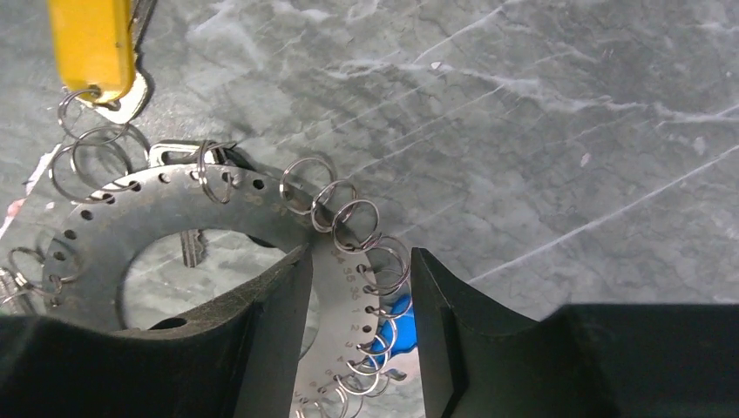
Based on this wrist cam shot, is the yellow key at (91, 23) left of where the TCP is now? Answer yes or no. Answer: yes
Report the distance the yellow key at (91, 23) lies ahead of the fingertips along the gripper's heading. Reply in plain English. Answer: Along the tool axis, the yellow key at (91, 23) sits beyond the tool tip by 36 millimeters.
